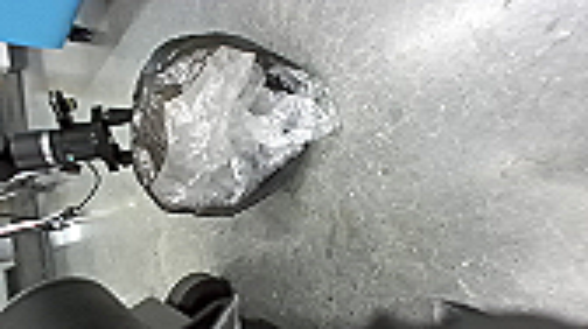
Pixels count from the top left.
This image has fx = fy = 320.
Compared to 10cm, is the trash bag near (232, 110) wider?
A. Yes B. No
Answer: A.
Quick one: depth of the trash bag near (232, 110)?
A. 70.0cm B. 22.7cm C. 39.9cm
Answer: C.
